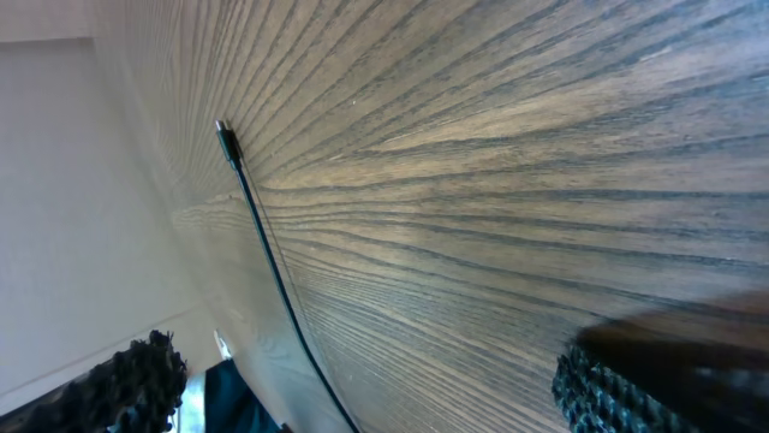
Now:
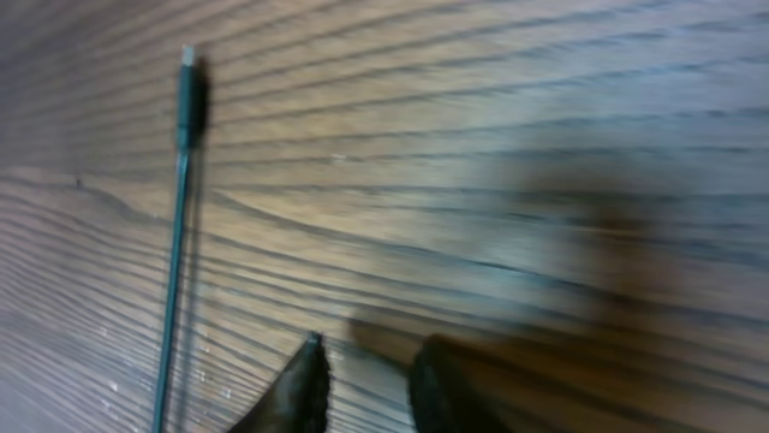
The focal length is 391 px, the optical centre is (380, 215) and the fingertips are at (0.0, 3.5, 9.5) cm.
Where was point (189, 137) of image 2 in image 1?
[235, 163]
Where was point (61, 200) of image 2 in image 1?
[231, 207]
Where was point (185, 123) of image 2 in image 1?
[229, 158]
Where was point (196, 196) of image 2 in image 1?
[254, 189]
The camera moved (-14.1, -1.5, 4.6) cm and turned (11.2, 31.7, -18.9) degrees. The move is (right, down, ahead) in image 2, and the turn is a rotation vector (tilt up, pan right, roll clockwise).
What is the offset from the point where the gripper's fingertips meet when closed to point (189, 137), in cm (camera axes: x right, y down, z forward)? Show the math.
In image 1: (235, 163)
Lens distortion: small
With the camera's turn undone = (235, 163) rotated by (-11.2, -31.7, 18.9) degrees = (-76, 123)
Disparity in x = -76 − 189 = -265 px
Pixels from centre = -76 − 380 = -456 px
Depth = (focal length × move right − pixels from centre × move ahead) / disparity = (391 × (-14.1) − (-456) × 4.6) / (-265) = (-5513.1 − (-2097.6)) / (-265) = -3415.5 / (-265) = 12.9 cm
Right of the camera = (x − centre x) × depth / focal length = (189 − 380) × 12.9 / 391 = -6.3 cm
Down from the camera = (y − centre y) × depth / focal length = (137 − 215) × 12.9 / 391 = -2.6 cm
Offset = (right, down, depth) − fingertips = (-6.3, -2.6, 12.9) − (0.0, 3.5, 9.5) = (-6.3, -6.1, 3.4) cm
Between the fingers? no
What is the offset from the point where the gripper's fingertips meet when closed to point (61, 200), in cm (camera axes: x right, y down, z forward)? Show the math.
In image 1: (231, 207)
Lens distortion: small
With the camera's turn undone = (231, 207) rotated by (-11.2, -31.7, 18.9) degrees = (-122, 178)
Disparity in x = -122 − 61 = -183 px
Pixels from centre = -122 − 380 = -502 px
Depth = (focal length × move right − pixels from centre × move ahead) / disparity = (391 × (-14.1) − (-502) × 4.6) / (-183) = (-5513.1 − (-2309.2)) / (-183) = -3203.9 / (-183) = 17.5 cm
Right of the camera ≈ -14.5 cm
Down from the camera ≈ -0.7 cm
Offset = (right, down, depth) − fingertips = (-14.5, -0.7, 17.5) − (0.0, 3.5, 9.5) = (-14.5, -4.2, 8.0) cm
Between the fingers? no
